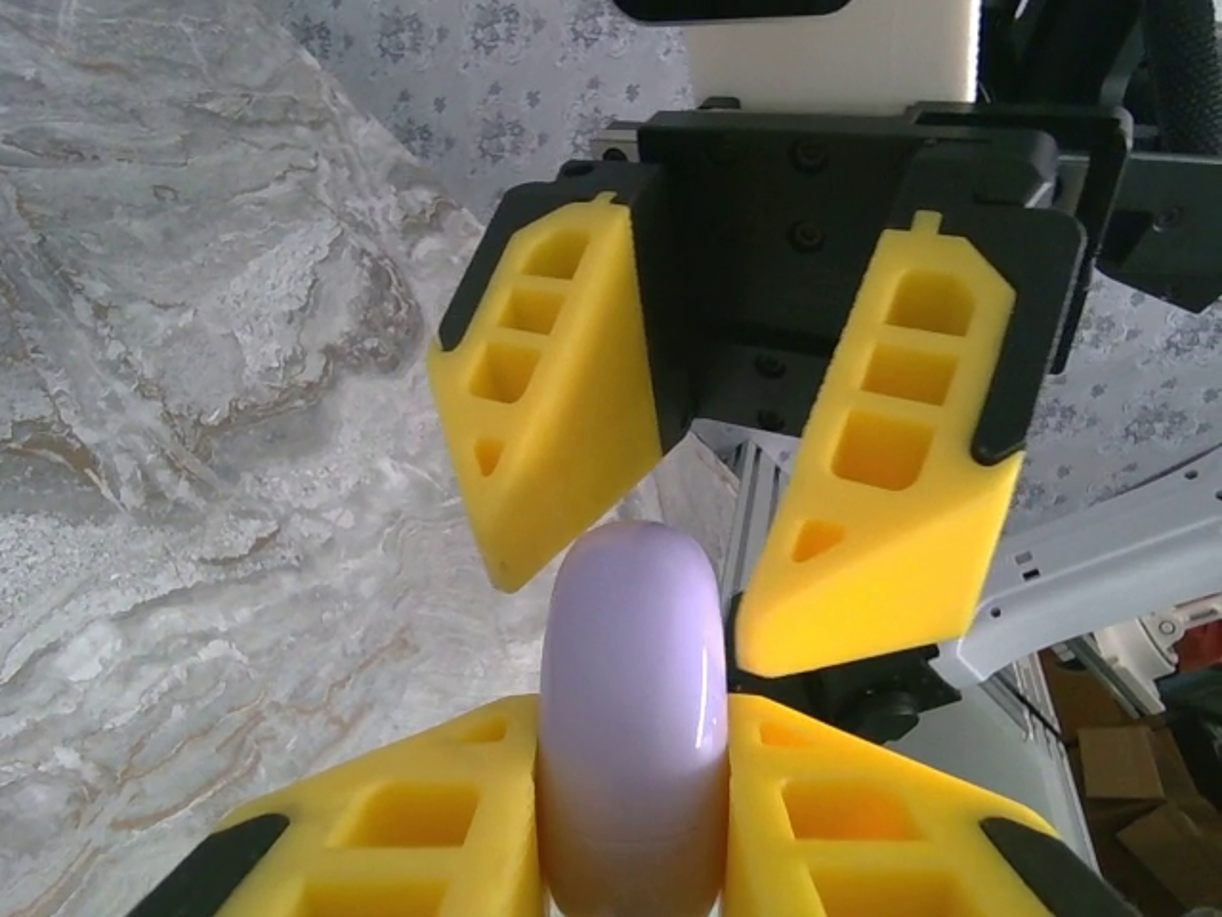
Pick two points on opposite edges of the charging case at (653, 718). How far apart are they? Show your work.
Actual size ≈ 1.8 cm
Endpoints: (541, 718), (726, 718)
Size in pixels = 726 - 541 = 185 px
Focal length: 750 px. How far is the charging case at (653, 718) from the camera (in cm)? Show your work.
Depth = focal length · actual size / size in pixels = 750 · 1.8 / 185 = 7.3 cm
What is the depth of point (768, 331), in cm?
15.7
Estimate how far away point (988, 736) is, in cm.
75.6
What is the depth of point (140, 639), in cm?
28.4
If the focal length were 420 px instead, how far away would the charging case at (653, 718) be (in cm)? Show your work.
Depth = focal length · actual size / size in pixels = 420 · 1.8 / 185 = 4.1 cm
